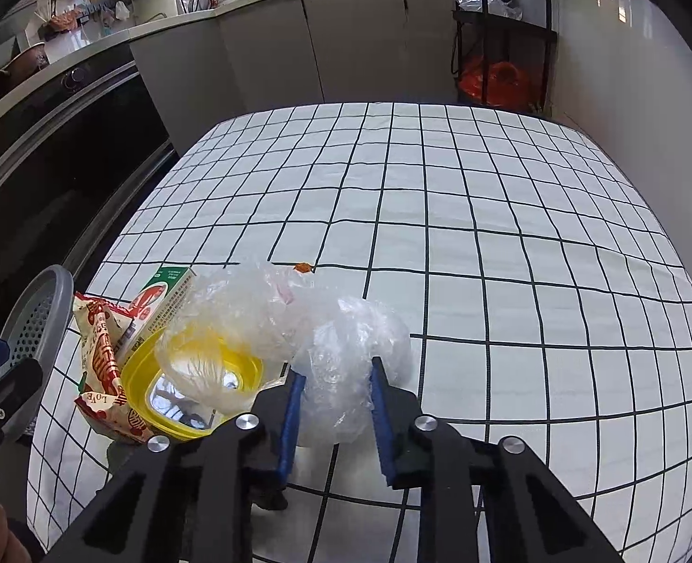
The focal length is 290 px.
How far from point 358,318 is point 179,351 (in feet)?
0.275

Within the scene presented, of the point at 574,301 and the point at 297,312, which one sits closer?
the point at 297,312

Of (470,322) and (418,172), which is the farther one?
(418,172)

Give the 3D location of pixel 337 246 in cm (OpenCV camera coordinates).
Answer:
(-0.6, -2.6, 21.6)

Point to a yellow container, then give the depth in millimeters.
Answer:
(139, 380), 125 millimeters

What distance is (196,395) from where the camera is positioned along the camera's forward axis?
109mm

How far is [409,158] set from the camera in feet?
0.928

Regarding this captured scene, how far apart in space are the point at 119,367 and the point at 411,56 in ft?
3.823

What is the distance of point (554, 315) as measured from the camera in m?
0.156

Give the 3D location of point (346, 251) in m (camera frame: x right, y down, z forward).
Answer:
(0.001, -0.021, 0.211)

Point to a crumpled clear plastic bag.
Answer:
(258, 309)

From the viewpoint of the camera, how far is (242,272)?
136mm

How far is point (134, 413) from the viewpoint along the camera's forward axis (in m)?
0.090

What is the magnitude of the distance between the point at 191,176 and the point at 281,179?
160 millimetres

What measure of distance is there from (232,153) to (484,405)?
1.345 feet

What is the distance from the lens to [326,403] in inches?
4.19

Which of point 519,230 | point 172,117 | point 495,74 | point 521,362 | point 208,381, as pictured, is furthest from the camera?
point 172,117

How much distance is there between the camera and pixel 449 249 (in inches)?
7.89

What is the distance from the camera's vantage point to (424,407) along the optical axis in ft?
0.452
